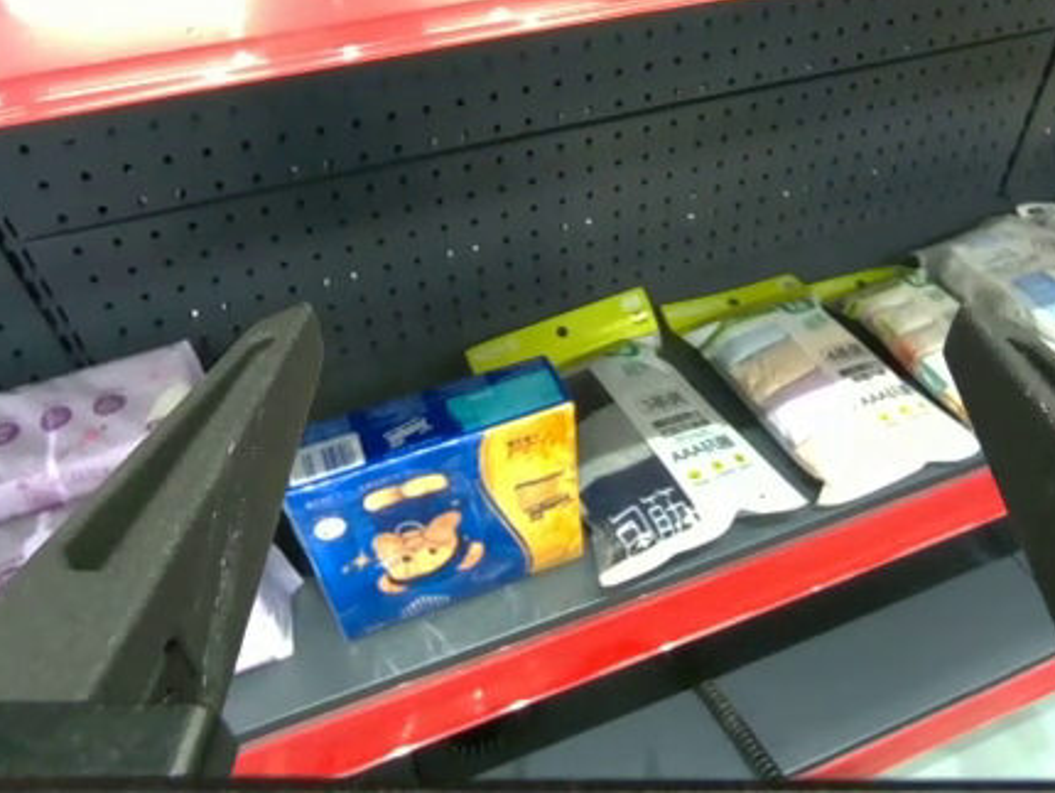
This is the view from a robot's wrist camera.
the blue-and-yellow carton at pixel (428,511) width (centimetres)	16
